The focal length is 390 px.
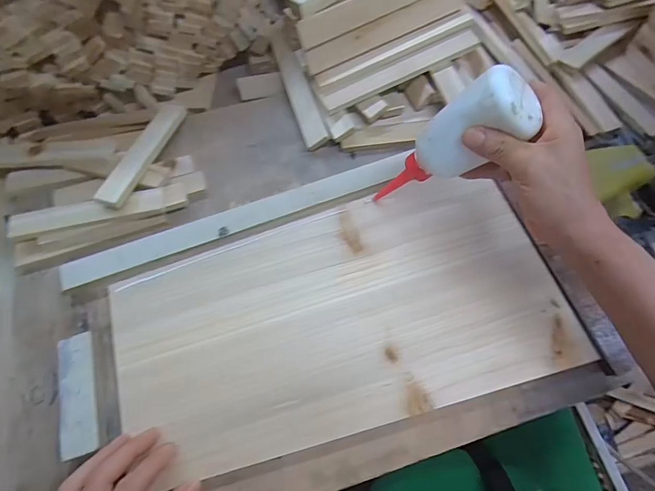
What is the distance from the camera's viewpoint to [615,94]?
0.50 metres

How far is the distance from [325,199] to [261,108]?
16.6cm

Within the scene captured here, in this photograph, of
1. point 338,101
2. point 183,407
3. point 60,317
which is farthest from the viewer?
point 338,101

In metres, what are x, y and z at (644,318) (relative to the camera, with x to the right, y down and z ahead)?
(0.228, 0.052, 0.284)

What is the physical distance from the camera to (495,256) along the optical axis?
400 millimetres

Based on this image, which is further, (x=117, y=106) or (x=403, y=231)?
(x=117, y=106)

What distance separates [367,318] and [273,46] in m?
0.39

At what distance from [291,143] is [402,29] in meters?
0.19

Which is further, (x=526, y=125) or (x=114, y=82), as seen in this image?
(x=114, y=82)

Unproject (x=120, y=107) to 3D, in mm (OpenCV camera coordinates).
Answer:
(-272, -182, 518)

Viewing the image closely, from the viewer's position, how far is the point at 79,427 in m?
0.34

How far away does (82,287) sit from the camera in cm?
40.1

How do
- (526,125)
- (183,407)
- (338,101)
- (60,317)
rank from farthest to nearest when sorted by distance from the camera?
(338,101) > (60,317) > (183,407) > (526,125)

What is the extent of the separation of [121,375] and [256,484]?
6.09 inches

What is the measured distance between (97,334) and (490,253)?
1.299ft

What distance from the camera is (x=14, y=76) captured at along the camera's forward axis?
0.42m

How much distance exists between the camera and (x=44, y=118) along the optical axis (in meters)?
0.51

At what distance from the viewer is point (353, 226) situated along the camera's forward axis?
424mm

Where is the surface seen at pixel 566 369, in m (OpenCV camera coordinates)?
(0.221, 0.115, 0.364)

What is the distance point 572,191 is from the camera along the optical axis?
28.7 centimetres

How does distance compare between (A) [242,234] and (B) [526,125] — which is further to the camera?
(A) [242,234]

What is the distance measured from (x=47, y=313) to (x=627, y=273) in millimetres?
514

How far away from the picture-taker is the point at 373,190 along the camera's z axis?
437mm
